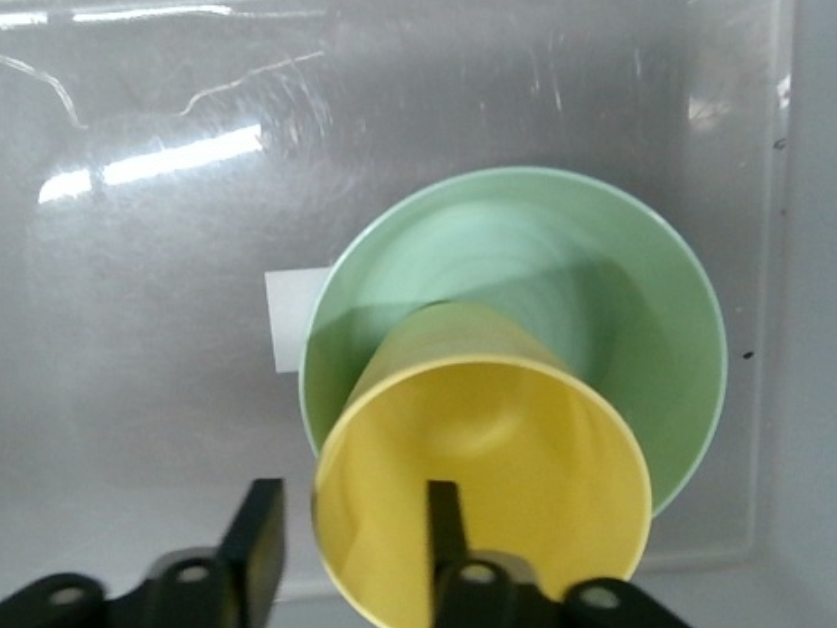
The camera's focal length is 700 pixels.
**Question:** Can the camera see the cup right now? Write 1 for yes and 0 for no.
**Answer:** 1

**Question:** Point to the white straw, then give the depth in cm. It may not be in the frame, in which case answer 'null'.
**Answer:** null

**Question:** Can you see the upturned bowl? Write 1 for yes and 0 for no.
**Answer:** 0

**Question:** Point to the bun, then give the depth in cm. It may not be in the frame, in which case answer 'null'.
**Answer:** null

**Question:** Is there a white label in view? Write 1 for yes and 0 for no.
**Answer:** 1

